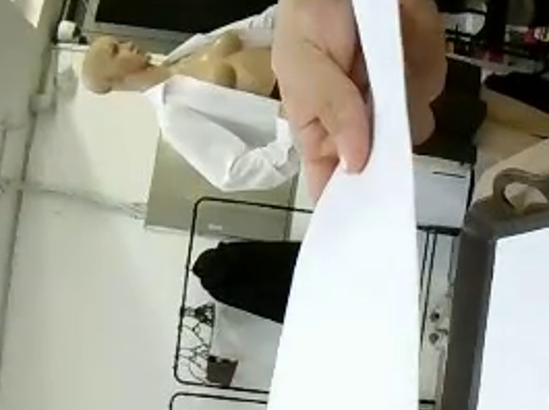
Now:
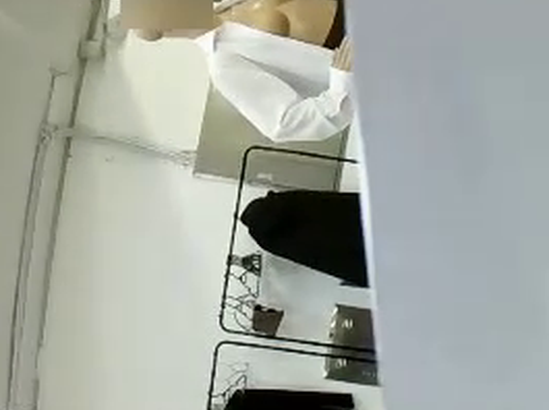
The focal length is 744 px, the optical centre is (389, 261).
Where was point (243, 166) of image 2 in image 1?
[193, 217]
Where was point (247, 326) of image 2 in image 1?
[201, 377]
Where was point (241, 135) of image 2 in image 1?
[191, 186]
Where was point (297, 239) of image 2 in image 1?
[248, 288]
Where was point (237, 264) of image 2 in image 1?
[190, 315]
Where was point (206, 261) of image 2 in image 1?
[158, 313]
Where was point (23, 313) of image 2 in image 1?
out of view
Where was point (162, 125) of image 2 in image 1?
[113, 177]
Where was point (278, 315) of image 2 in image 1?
[232, 365]
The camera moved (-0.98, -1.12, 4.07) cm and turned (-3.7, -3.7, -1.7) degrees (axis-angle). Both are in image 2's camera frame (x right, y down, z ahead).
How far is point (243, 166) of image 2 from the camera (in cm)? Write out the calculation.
Same point in image 1: (193, 217)
Lens distortion: small
Without the rotation = (193, 217) rotated by (3.7, 3.7, 1.7) degrees = (245, 164)
Shift in x = 245 - 243 = 2 px, too small to triangulate
Depth by eye ≈ 448.3 cm
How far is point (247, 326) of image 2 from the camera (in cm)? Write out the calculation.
Same point in image 1: (201, 377)
Lens distortion: too large to triangulate
Depth by eye ≈ 453.4 cm
